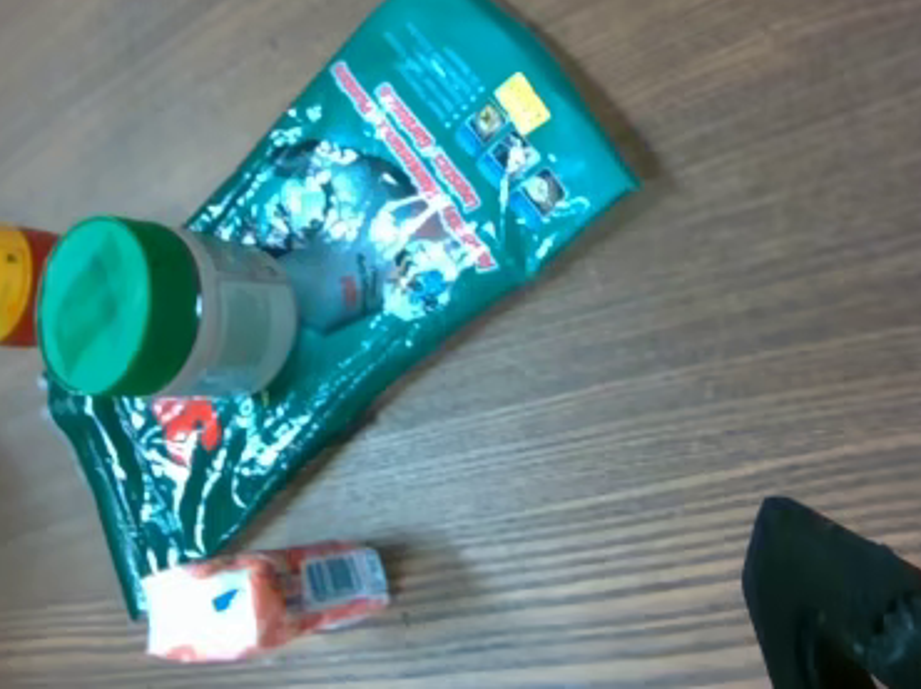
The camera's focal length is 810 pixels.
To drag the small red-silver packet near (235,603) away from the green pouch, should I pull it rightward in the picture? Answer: no
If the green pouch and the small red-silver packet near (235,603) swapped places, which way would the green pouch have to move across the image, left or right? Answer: left
